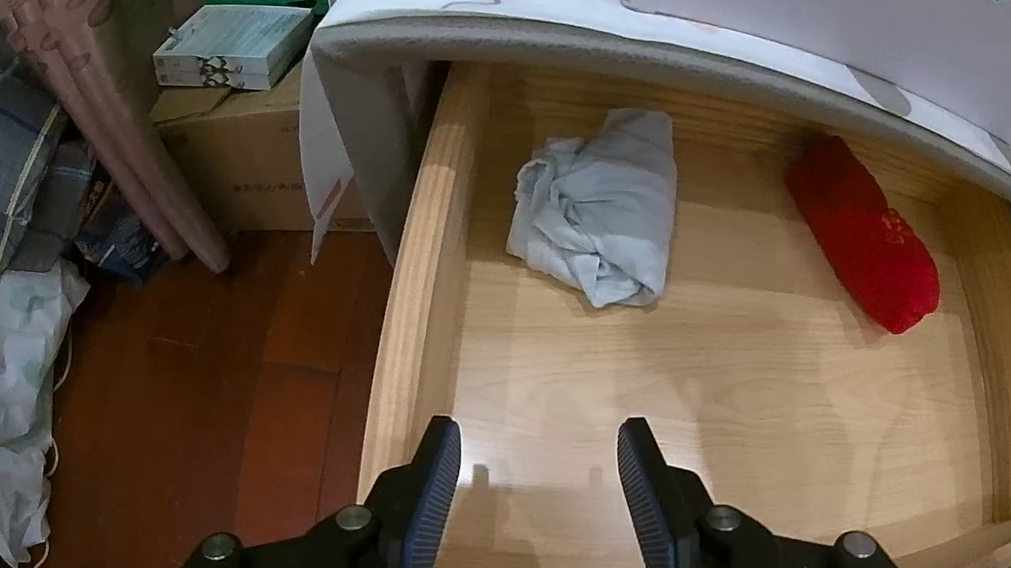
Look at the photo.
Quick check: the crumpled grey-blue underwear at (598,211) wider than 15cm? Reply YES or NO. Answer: NO.
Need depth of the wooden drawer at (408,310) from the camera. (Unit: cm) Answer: 15.5cm.
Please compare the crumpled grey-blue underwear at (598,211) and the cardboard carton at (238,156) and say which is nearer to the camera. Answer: The crumpled grey-blue underwear.
